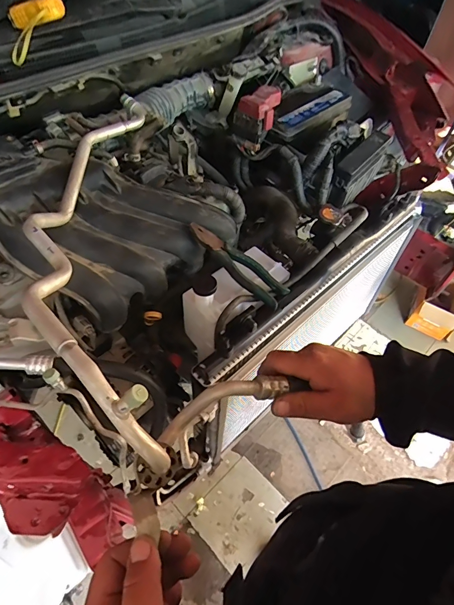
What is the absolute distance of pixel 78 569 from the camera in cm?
56.5

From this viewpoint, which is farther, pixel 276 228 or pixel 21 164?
pixel 276 228

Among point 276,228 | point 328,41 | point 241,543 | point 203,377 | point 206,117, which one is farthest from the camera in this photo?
point 241,543

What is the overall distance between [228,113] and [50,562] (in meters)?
0.938

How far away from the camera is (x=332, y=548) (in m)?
0.286

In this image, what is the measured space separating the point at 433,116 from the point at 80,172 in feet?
3.495

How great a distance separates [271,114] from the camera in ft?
2.428

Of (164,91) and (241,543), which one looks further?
(241,543)

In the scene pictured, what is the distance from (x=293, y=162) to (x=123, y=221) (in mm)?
382

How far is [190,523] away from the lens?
127.2 cm

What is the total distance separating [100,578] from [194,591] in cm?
114.2

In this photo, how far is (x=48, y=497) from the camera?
1.350 feet

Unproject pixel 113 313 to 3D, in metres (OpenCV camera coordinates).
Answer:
(-0.174, 0.017, 0.561)

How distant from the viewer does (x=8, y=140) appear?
0.578m

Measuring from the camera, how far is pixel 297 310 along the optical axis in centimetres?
64.1

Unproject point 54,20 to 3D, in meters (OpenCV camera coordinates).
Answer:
(-0.282, -0.462, 0.597)

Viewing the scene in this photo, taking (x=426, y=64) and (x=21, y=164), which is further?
(x=426, y=64)

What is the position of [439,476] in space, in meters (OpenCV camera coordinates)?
(0.821, 0.674, 1.407)

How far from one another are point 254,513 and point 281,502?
0.114 m

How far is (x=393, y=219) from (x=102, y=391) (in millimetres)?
692

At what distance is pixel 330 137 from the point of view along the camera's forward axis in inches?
28.20

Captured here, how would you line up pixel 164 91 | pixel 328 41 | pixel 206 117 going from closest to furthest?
pixel 164 91 → pixel 206 117 → pixel 328 41

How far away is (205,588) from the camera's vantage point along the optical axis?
1.174 m
